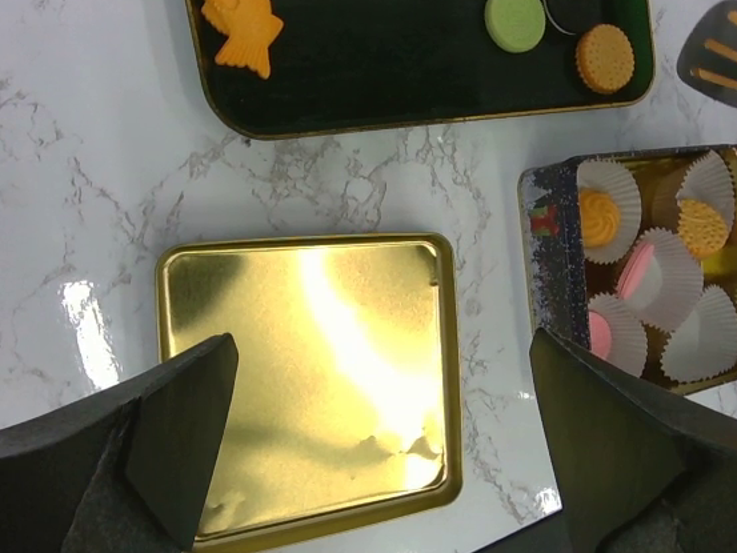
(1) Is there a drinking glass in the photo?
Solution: No, there is no drinking glass in view.
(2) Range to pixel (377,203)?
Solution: 32.5 cm
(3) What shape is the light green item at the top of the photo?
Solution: Round, like a disc
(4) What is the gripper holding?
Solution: The gripper isn't holding anything.
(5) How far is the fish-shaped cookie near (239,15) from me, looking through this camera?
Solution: 27.6 cm
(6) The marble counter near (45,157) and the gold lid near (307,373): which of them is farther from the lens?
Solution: the gold lid
